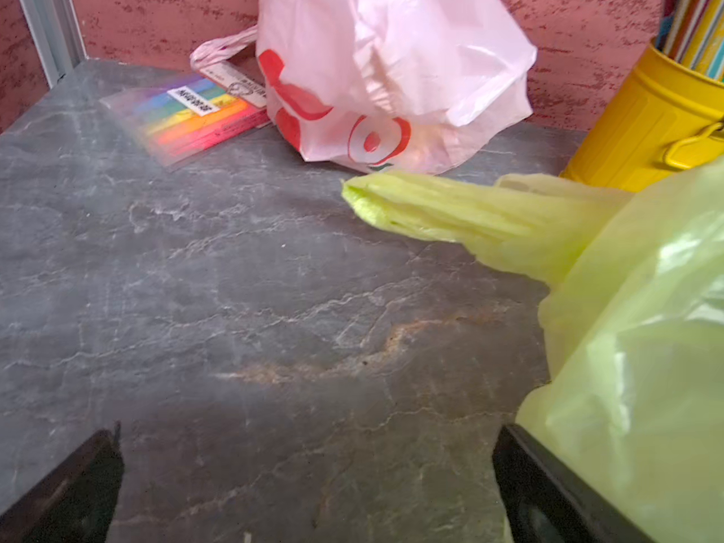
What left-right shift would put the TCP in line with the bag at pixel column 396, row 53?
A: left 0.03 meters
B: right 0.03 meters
B: right 0.03 meters
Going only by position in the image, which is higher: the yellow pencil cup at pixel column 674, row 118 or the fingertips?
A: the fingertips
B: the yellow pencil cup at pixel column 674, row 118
B: the yellow pencil cup at pixel column 674, row 118
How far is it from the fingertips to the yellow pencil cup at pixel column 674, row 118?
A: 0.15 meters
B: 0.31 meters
B: 0.31 meters
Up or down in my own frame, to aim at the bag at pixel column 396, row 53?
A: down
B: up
B: up
